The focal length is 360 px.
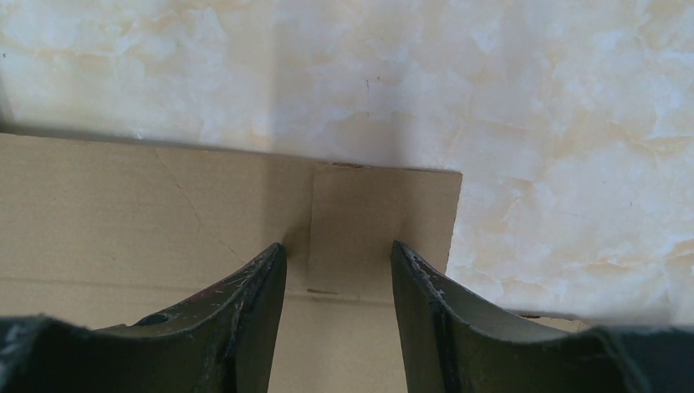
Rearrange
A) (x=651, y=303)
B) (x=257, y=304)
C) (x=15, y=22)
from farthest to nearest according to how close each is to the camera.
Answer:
(x=651, y=303), (x=15, y=22), (x=257, y=304)

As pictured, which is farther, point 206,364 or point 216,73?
point 216,73

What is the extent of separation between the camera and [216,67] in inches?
5.33

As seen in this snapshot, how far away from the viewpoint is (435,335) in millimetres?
80

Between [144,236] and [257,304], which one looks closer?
[257,304]

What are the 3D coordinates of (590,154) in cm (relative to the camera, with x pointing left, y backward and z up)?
(-9.8, -14.3, 1.7)

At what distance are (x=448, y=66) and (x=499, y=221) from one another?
0.066 meters

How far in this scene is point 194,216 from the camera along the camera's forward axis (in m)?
0.149

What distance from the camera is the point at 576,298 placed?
0.159 meters

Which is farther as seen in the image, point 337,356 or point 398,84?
point 337,356

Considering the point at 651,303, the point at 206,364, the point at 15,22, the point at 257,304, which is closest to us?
the point at 206,364

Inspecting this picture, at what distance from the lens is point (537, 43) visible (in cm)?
13.3

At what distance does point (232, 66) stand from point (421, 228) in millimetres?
98

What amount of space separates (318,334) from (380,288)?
0.035 metres

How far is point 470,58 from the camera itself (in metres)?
0.134

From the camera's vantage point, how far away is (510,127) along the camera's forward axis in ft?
0.461

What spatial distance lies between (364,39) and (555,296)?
136 mm

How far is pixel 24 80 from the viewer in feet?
0.448

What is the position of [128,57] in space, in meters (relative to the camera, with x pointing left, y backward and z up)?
(0.082, -0.134, 0.052)

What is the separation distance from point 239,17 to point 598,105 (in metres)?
0.140

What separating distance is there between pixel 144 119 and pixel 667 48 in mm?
200

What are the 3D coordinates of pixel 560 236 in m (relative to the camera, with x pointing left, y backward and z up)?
(-0.091, -0.152, -0.017)

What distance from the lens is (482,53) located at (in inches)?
5.27
